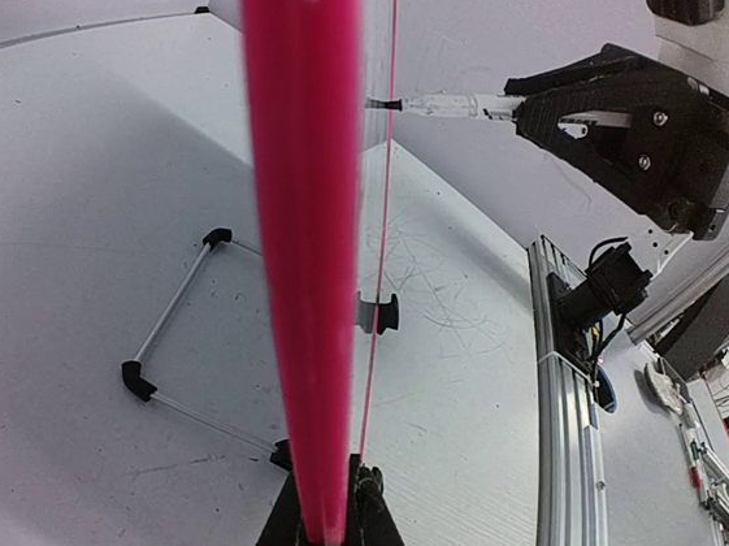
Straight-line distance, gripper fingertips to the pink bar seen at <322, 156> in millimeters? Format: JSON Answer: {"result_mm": 85}
